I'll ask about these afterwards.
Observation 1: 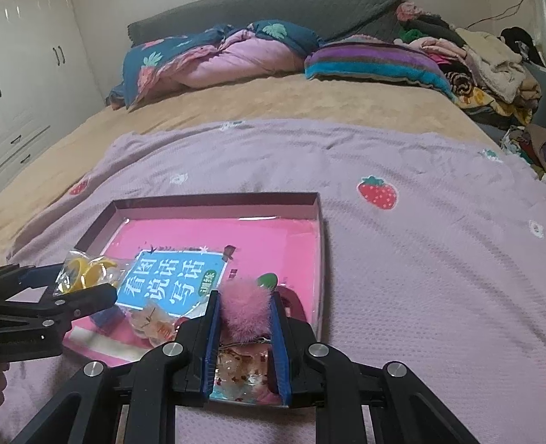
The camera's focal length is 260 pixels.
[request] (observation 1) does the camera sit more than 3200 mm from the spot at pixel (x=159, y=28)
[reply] No.
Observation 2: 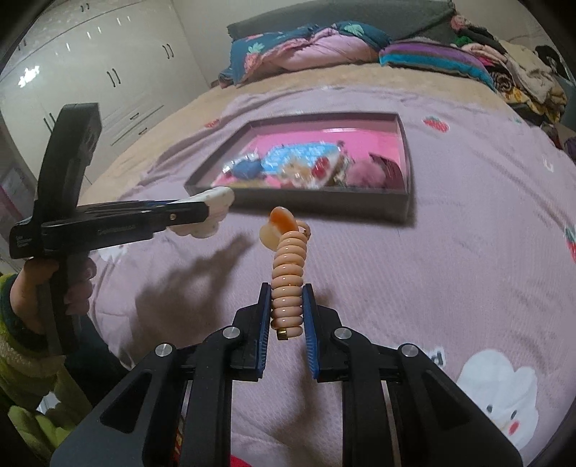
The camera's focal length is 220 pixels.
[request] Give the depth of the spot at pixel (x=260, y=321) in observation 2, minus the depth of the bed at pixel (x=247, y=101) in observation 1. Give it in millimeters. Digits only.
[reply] -687
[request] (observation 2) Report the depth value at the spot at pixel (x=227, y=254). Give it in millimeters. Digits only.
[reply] 240
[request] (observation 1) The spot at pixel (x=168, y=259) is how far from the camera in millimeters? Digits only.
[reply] 286
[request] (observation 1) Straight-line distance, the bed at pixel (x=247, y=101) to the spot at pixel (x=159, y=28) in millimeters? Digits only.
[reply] 1608
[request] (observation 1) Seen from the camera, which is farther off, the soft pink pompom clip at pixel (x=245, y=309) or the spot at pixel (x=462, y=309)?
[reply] spot at pixel (x=462, y=309)
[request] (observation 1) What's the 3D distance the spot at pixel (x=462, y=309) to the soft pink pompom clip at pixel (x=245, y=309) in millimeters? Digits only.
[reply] 214
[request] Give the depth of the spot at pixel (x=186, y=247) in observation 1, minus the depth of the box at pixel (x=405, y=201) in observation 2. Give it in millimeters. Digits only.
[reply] 111
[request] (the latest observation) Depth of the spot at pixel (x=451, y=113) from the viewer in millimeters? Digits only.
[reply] 335
